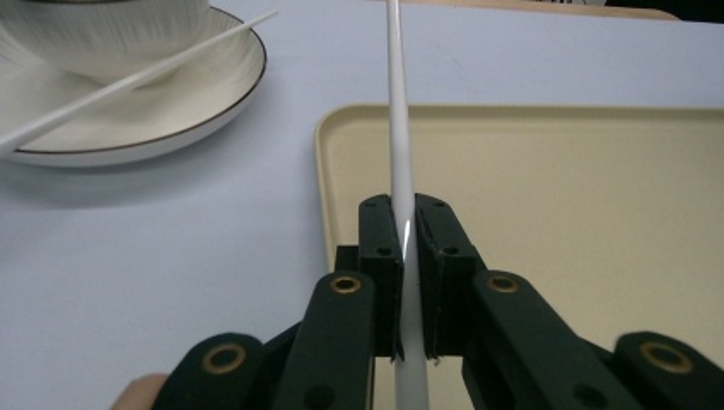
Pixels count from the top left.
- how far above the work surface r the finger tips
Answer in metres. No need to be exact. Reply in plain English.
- The tips are 0.07 meters up.
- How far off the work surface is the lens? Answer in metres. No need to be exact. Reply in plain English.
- The camera is at 0.16 meters.
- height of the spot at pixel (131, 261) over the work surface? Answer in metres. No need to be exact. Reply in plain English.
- Its height is 0.00 meters.
